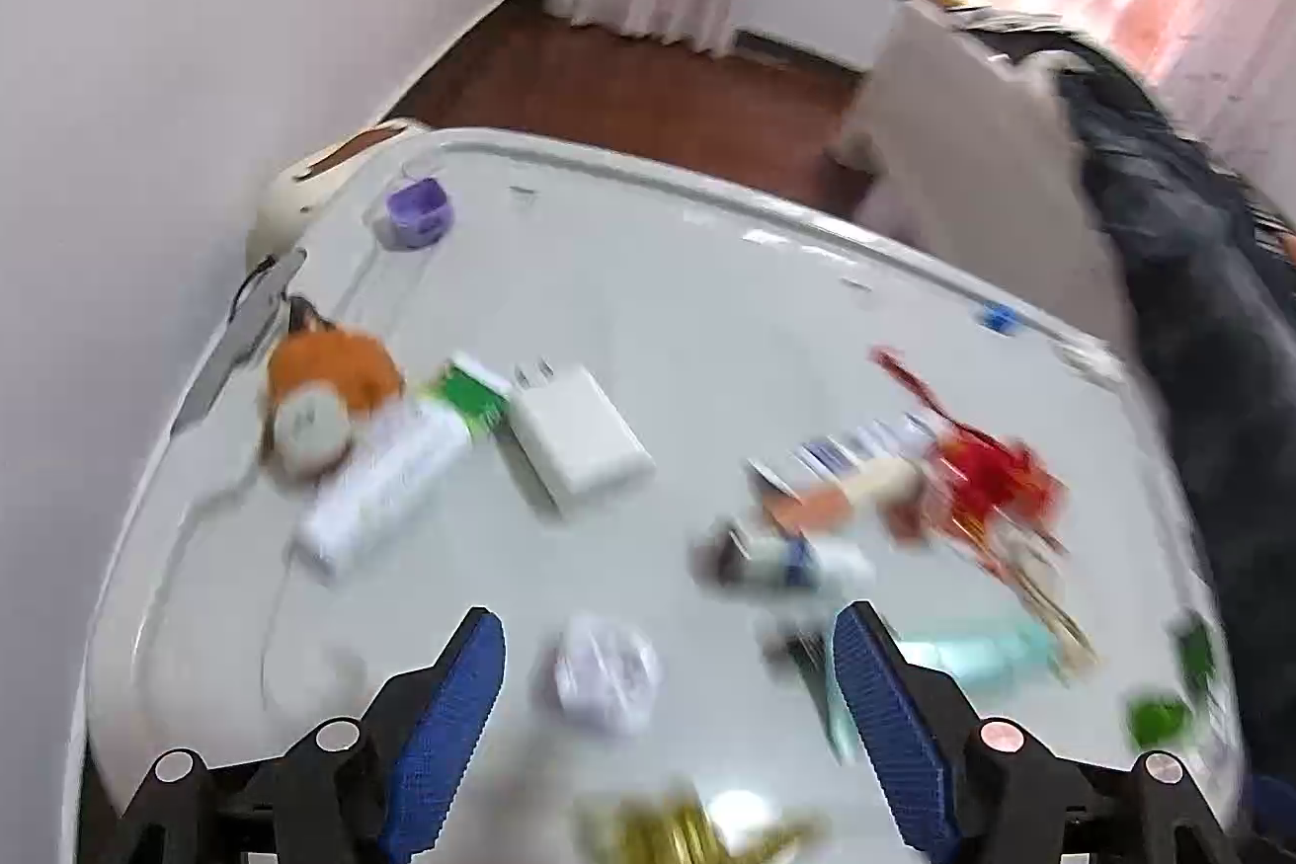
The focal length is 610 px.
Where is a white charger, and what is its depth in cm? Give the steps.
Location: (580, 439)
Opposite edges: (528, 463), (616, 408)
Apparent size = sqrt((616 - 528)^2 + (463 - 408)^2) = 104 px
Physical size ≈ 4.1 cm
Depth = focal length * physical size / apparent size = 610 * 4.1 / 104 = 24.0 cm
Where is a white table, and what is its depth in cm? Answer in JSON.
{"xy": [669, 301], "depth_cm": 31.6}
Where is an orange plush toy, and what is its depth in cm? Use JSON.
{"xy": [323, 390], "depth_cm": 18.9}
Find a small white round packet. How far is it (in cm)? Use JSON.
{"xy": [605, 681], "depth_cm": 18.6}
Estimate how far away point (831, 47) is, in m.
1.577
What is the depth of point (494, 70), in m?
1.175
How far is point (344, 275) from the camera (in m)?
0.259
